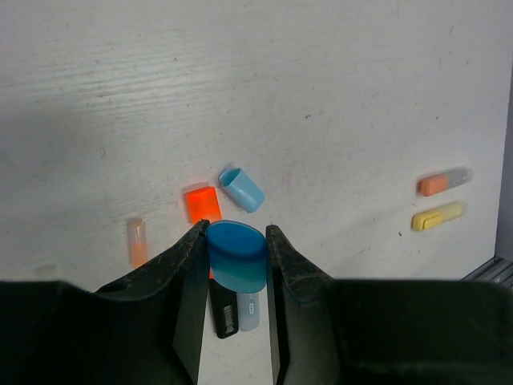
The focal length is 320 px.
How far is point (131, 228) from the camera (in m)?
0.26
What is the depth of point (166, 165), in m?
0.26
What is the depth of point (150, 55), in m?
0.24
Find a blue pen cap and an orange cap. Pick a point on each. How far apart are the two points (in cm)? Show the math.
Blue pen cap: at (237, 246), depth ≈ 11.9 cm
Orange cap: at (202, 202), depth ≈ 27.0 cm
Offset across the image ≈ 3.9 cm
Depth offset = 27.0 - 11.9 = 15.1 cm
Total distance = √(offset across the image² + depth offset²) = √(3.9² + 15.1²) = 15.6 cm
